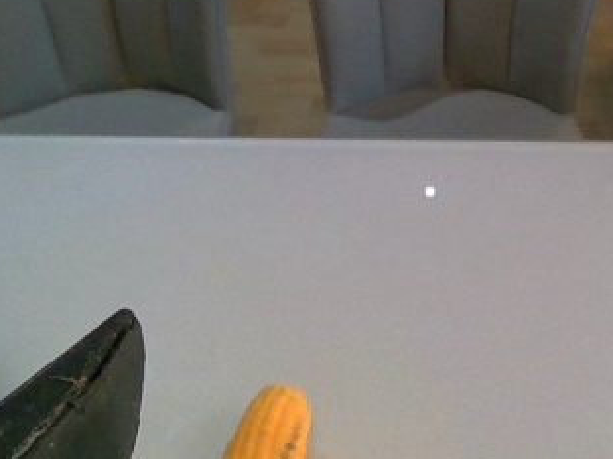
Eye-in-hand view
Is the spot at pixel [550, 434] nearer the camera than the spot at pixel [125, 339] is? Answer yes or no. no
Taking 80 centimetres as the threshold, is the spot at pixel [180, 20] beyond it from the camera? Answer yes or no. yes
is the spot at pixel [612, 434] more distant from the lens than the spot at pixel [347, 353]
Answer yes or no. no
Is it the case that the spot at pixel [302, 448] lies farther from the camera than the spot at pixel [477, 300]? Answer yes or no. no
